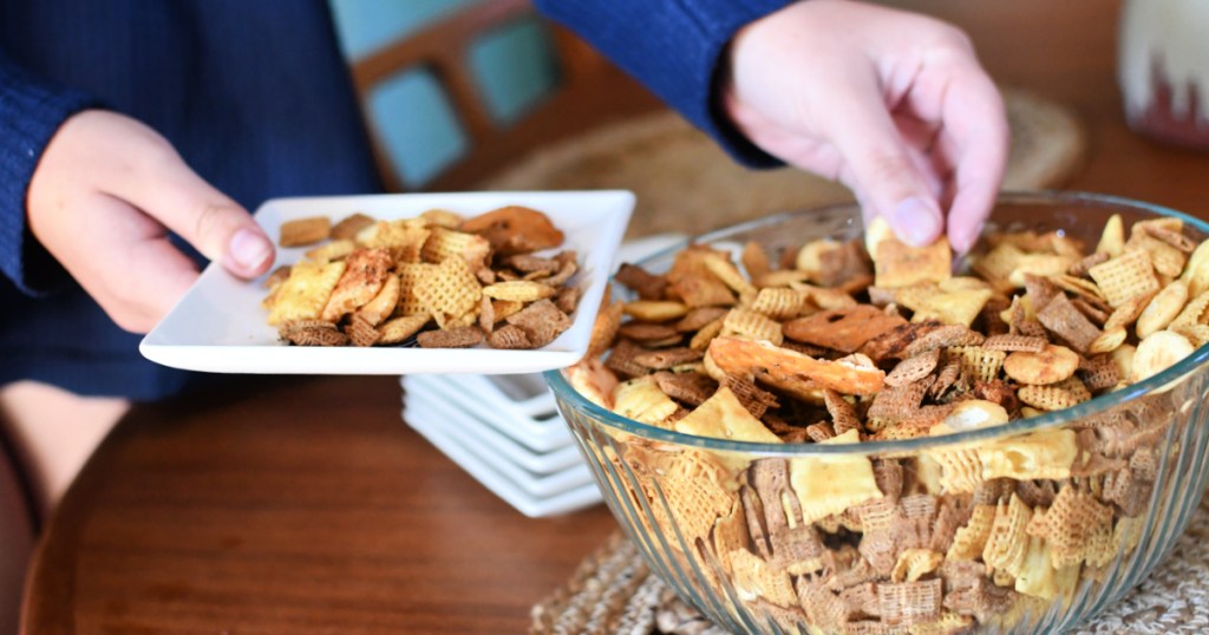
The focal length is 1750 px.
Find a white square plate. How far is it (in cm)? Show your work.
Position in the image: (255, 342)
Edges: (139, 346), (618, 244)
Size in pixels = sqrt((618 - 139)^2 + (346 - 244)^2) = 490 px
Real size: about 15.9 cm
Depth = focal length * real size / size in pixels = 1750 * 15.9 / 490 = 56.8 cm
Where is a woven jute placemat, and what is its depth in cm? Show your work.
Position in the image: (738, 190)
Edges: (482, 185), (1080, 146)
Size in pixels = sqrt((1080 - 482)^2 + (185 - 146)^2) = 599 px
Real size: about 35.0 cm
Depth = focal length * real size / size in pixels = 1750 * 35.0 / 599 = 102.3 cm
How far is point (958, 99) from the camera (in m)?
0.661
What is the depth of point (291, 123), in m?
0.906
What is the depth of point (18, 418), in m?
0.887
